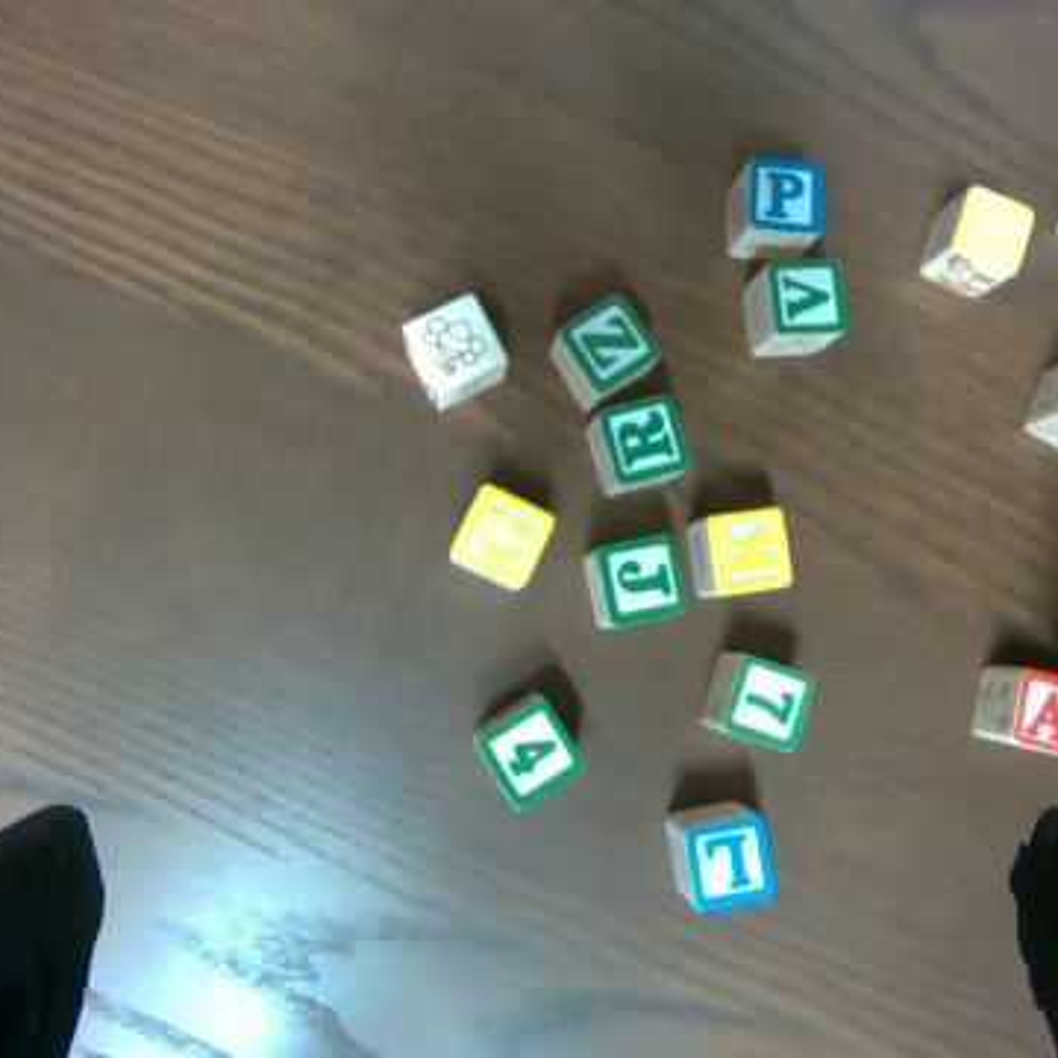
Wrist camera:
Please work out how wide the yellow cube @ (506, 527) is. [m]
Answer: 0.03m.
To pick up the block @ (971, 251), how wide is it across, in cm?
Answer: 4cm.
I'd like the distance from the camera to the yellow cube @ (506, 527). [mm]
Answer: 351mm.
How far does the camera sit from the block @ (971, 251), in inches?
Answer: 15in.
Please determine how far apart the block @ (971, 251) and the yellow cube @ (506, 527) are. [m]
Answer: 0.22m.
